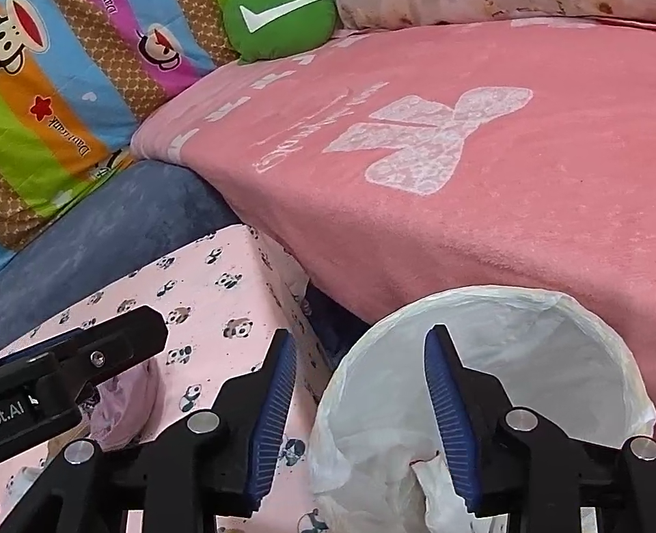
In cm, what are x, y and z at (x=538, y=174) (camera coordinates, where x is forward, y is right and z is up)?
(38.4, 21.3, 9.2)

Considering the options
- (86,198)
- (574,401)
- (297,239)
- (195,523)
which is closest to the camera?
(195,523)

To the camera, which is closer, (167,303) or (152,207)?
(167,303)

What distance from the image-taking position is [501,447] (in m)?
0.08

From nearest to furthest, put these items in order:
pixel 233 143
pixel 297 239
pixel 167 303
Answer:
pixel 167 303 < pixel 297 239 < pixel 233 143

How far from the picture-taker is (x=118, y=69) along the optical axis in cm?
97.4

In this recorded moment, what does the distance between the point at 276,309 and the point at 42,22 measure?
3.210 ft

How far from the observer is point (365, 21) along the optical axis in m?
1.09

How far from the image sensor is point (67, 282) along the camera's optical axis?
2.417ft

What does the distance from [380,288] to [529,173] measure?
225 mm

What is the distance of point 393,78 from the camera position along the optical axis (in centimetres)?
70.5

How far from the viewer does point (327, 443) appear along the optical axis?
28.8 centimetres

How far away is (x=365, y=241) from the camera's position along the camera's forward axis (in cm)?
48.5

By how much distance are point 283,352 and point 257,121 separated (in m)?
0.73

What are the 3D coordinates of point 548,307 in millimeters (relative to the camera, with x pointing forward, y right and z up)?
(307, 176, -35)

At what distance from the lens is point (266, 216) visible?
67.1cm

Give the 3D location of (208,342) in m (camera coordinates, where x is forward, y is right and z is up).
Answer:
(0.439, -0.128, -0.082)

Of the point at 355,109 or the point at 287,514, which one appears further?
the point at 355,109

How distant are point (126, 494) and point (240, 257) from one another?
47.7 centimetres

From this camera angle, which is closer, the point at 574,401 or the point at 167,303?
the point at 574,401

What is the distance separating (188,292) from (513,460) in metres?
0.49

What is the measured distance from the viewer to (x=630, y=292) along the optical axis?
0.26 m

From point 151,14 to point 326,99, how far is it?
2.267ft
